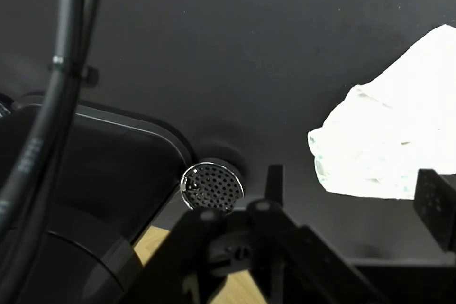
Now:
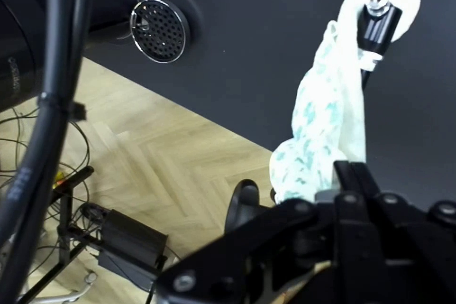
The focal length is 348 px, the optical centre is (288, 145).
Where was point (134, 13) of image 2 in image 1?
[184, 176]
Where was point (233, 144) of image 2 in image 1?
hidden
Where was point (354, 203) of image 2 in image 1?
on the gripper
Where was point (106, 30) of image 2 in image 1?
[162, 207]
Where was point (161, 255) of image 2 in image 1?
out of view
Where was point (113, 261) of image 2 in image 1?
out of view
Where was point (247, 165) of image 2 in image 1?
hidden
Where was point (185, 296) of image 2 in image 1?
on the gripper
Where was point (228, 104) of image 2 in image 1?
hidden
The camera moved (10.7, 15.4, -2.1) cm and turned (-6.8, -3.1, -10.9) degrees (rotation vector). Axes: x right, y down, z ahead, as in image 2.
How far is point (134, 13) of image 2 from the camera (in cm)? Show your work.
Same point in image 1: (184, 176)
Lens distortion: small
Without the rotation = (184, 176) rotated by (6.8, 3.1, 10.9) degrees = (204, 117)
Parallax in y = 117 − 13 = 104 px
Pixels from centre = 117 − 145 = -28 px
Depth = (focal length × move down − pixels from centre × move ahead) / parallax = (348 × 15.4 − (-28) × (-2.1)) / 104 = (5359.2 − 58.8) / 104 = 5300.4 / 104 = 51.0 cm
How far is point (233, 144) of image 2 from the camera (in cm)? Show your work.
Same point in image 1: hidden, so can't triangulate
Estimated depth ≈ 161.8 cm
